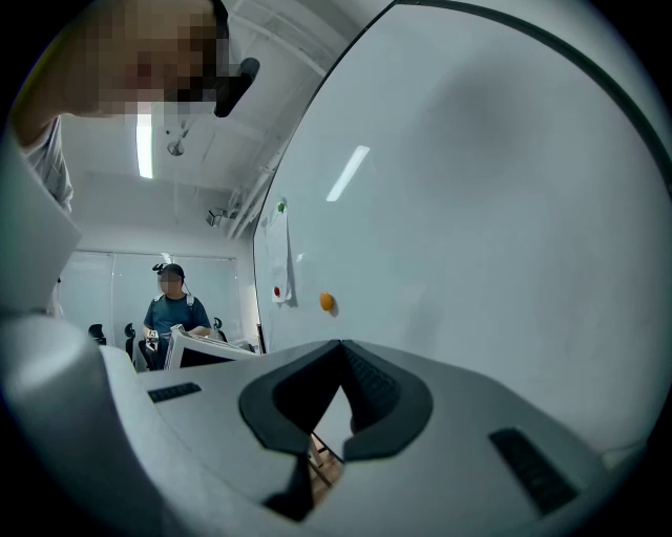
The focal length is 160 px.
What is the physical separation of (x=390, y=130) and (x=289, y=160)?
352 mm

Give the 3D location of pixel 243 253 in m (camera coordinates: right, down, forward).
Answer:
(-2.009, -0.264, 3.025)

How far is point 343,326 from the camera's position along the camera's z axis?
0.677ft

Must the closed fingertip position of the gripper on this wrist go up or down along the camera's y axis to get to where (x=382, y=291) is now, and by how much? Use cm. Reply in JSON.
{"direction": "up", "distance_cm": 2.8}

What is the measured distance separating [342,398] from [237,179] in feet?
11.116

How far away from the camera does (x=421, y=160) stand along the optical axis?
112 millimetres

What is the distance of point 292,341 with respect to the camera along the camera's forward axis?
0.383 metres

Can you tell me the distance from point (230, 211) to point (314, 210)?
10.107ft

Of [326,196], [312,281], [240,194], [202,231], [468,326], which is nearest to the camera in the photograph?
[468,326]

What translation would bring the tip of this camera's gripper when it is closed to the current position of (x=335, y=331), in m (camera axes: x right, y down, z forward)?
(0.002, 0.045, 0.116)

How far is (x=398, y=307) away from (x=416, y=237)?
6.5cm

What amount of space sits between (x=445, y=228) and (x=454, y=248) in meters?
0.016

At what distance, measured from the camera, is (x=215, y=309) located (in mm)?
2441

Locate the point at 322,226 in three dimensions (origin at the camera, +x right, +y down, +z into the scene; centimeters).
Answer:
(-2.5, -6.3, 24.4)

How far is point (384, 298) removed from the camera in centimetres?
15.2

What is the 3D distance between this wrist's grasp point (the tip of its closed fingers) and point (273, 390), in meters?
0.059

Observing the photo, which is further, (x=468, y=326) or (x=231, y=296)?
(x=231, y=296)

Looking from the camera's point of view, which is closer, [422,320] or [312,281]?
[422,320]

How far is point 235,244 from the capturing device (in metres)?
2.940

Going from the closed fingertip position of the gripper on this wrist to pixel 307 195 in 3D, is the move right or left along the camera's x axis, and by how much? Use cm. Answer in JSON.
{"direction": "left", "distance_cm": 5.4}

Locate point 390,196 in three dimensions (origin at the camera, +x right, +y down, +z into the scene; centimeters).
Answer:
(5.0, -6.7, 14.2)

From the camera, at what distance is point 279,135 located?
176.8cm

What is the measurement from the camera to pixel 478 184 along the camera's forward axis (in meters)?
0.080

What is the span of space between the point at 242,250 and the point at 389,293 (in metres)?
3.567

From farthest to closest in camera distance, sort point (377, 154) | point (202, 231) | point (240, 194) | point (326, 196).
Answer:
point (202, 231) → point (240, 194) → point (326, 196) → point (377, 154)

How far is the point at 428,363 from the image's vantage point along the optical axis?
0.069 meters

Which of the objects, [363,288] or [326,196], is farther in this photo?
[326,196]
